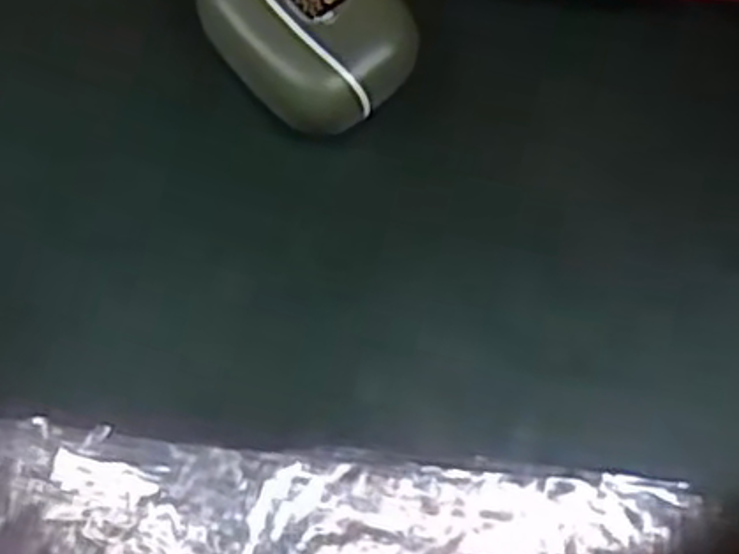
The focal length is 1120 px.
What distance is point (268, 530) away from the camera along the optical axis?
0.28 metres

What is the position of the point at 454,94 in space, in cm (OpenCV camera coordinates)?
(2.4, -5.2, 31.9)

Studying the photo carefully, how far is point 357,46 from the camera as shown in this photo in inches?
11.52

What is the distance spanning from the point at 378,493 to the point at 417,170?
0.294 feet

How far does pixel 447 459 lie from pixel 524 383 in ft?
0.09

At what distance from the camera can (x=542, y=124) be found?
315 millimetres

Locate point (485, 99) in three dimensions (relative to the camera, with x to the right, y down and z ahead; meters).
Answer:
(0.033, -0.050, 0.318)

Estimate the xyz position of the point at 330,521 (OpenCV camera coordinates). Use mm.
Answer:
(-10, 61, 283)

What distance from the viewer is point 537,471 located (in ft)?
0.95

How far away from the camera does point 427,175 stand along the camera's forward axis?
1.030 ft

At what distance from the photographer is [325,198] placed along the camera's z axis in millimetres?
312

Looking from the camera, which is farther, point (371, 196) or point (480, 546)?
point (371, 196)

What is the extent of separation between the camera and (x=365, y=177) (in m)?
0.31

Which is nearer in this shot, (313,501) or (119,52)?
(313,501)

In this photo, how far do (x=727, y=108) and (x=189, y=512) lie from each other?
0.585 ft

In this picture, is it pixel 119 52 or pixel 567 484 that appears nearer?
pixel 567 484

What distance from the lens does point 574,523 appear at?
287mm

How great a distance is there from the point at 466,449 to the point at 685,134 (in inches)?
4.10

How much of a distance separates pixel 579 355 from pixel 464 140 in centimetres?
6.7

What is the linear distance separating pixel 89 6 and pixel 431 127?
0.355ft

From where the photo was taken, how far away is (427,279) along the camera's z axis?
12.08 inches
